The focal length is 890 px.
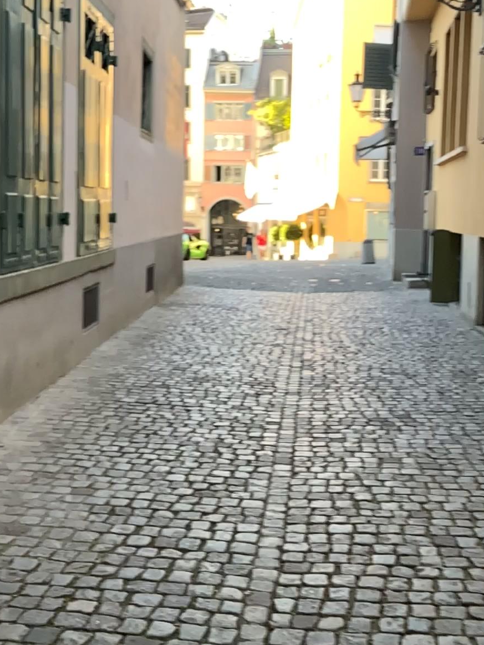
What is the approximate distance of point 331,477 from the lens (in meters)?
4.34

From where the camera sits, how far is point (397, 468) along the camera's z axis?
4430 millimetres

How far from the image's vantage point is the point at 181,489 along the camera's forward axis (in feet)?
13.6

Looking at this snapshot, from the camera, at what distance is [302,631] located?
2.85 meters

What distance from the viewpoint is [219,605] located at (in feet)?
9.95

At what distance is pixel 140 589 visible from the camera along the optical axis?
10.3 feet

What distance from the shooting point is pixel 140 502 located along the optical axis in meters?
3.98
